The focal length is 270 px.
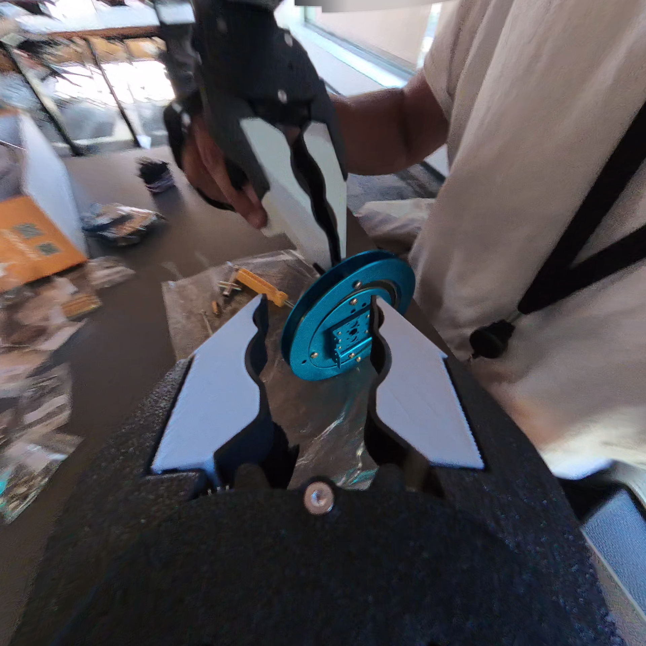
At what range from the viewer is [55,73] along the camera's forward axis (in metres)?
3.00

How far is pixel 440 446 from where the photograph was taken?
6.5 cm

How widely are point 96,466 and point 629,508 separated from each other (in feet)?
1.59

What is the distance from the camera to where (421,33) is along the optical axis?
197.7 centimetres

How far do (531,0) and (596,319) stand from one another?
0.716 ft

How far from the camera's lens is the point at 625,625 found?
0.16 meters

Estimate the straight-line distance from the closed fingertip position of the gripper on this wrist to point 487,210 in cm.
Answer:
18.7

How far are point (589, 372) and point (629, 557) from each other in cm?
23.1

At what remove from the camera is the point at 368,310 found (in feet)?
0.64

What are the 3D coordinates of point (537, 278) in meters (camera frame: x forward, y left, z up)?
(0.212, -0.168, 0.035)

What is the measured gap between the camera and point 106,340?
276 millimetres

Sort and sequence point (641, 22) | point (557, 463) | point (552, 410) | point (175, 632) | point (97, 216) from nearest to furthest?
point (175, 632), point (641, 22), point (552, 410), point (557, 463), point (97, 216)

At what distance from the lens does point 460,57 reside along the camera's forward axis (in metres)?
0.27

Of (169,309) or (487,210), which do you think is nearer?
(487,210)

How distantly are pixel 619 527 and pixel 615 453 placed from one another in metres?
0.15

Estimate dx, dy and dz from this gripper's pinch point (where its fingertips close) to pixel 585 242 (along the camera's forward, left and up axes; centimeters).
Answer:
(3.0, -17.7, 4.0)

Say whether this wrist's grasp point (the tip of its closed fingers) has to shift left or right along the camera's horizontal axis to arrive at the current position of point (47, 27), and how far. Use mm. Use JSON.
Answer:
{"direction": "left", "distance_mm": 1562}

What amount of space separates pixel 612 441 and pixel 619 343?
0.09 meters

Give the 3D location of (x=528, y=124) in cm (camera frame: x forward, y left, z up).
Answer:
(19.3, -14.6, 14.1)

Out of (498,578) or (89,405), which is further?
(89,405)

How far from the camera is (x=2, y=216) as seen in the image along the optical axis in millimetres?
271

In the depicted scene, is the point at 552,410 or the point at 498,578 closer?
the point at 498,578

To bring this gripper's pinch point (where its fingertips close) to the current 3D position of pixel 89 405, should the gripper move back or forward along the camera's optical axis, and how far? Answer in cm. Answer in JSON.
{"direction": "forward", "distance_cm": 8.4}

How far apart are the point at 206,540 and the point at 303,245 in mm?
152

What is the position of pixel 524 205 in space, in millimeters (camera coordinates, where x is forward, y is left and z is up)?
(209, -155, 91)

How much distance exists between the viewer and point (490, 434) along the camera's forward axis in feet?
0.22

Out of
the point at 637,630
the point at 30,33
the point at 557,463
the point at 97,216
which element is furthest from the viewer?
the point at 30,33
